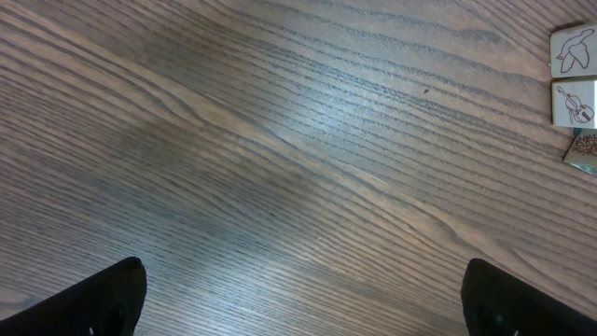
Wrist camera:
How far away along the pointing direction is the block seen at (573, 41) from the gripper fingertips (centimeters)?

13.2 centimeters.

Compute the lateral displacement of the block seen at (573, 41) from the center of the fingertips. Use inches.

Right by 6.7 inches.

